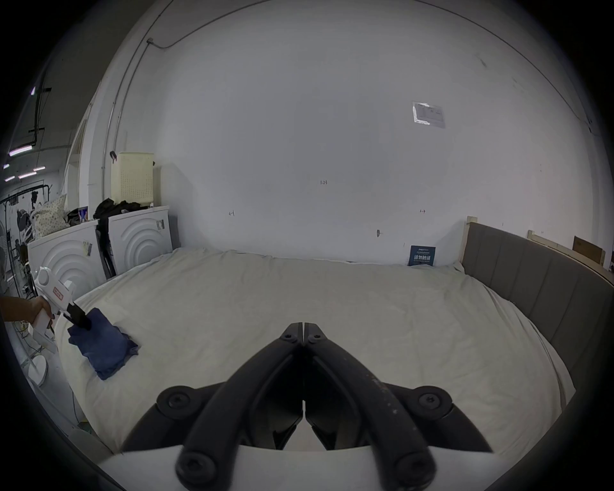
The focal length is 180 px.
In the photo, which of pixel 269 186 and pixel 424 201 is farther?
pixel 269 186

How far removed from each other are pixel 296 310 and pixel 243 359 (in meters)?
0.25

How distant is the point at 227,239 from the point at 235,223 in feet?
0.50

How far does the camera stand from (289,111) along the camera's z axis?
3.098ft

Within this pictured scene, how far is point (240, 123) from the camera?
3.355 feet

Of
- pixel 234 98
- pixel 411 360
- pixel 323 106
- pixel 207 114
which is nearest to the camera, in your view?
pixel 411 360

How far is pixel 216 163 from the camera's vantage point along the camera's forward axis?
1138mm

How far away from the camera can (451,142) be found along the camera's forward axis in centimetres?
77.2

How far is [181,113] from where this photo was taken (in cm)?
107.7

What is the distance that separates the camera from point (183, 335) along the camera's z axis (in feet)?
1.32

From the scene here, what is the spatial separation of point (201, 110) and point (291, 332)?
5.641 ft

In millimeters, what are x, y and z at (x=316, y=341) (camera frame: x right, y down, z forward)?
(5, 49, 85)

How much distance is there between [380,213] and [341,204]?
23.4 cm

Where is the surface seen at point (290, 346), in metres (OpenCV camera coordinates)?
(-0.008, 0.050, 0.081)

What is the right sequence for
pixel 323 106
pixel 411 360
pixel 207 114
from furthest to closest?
pixel 207 114 → pixel 323 106 → pixel 411 360

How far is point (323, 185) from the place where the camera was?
1.03m

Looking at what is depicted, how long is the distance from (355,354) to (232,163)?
128.6cm

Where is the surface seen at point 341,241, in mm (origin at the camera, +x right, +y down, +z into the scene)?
(207, -30, 1095)

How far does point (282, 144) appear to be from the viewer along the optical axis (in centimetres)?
101.7

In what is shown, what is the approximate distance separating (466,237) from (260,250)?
1.36 meters

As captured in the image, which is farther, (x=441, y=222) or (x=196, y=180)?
(x=196, y=180)

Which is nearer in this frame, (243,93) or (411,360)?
(411,360)

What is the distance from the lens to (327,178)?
101.7 cm
